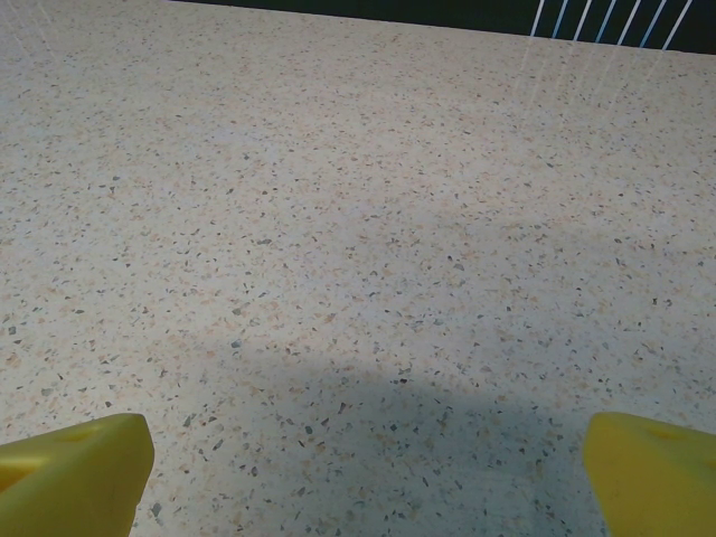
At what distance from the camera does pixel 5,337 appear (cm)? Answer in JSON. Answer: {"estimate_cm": 19.4}
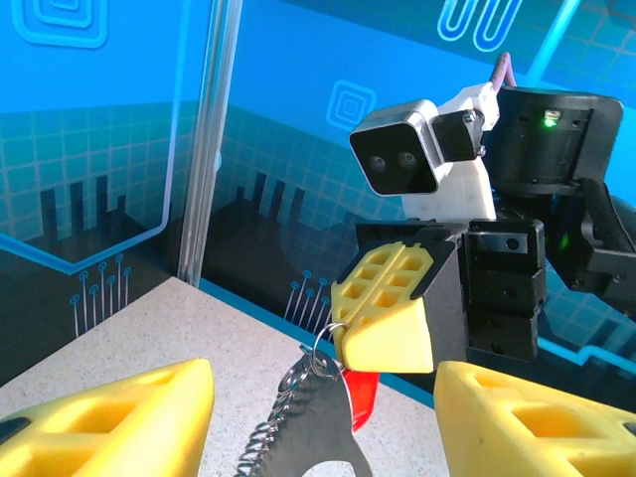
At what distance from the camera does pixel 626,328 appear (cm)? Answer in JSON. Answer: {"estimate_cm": 61.9}
